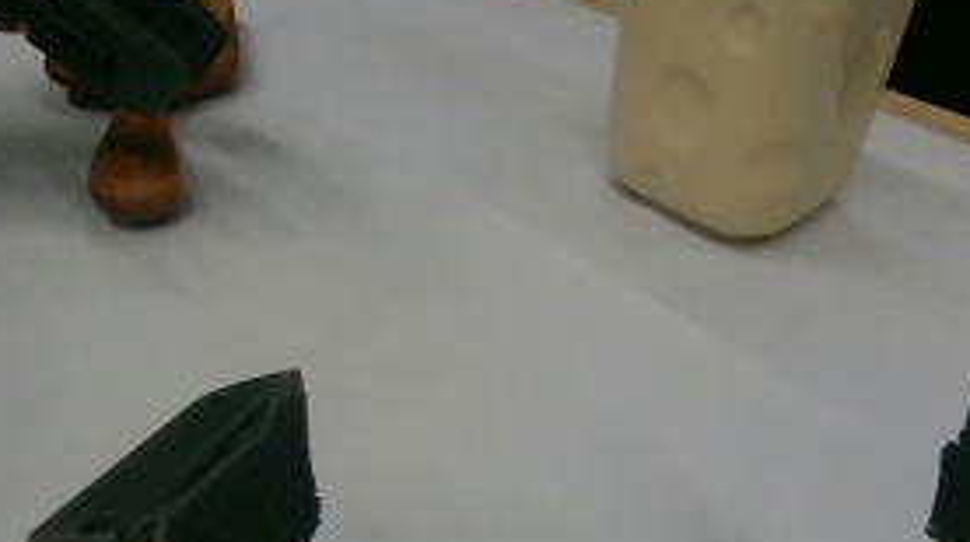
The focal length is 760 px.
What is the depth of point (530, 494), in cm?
19.2
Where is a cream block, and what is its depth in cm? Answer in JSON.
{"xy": [761, 29], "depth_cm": 23.6}
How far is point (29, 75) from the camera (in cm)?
36.1
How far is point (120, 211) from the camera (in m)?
0.258
